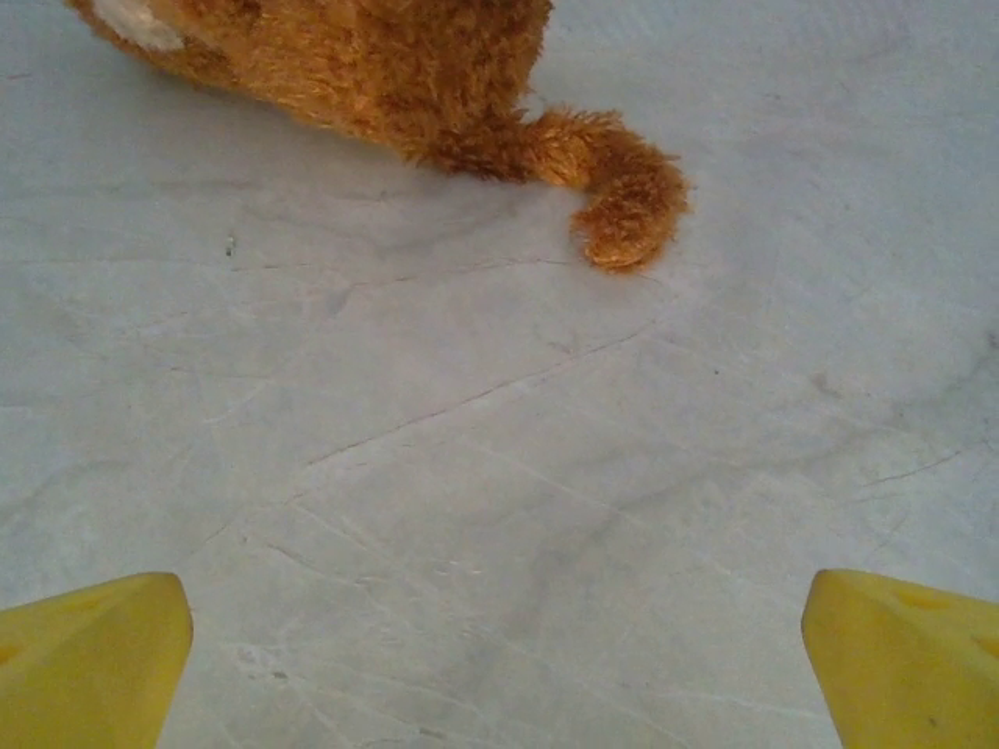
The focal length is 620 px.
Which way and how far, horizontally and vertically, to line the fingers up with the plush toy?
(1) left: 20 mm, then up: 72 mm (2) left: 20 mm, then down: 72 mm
1

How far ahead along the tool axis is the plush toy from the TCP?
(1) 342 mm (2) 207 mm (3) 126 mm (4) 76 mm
3

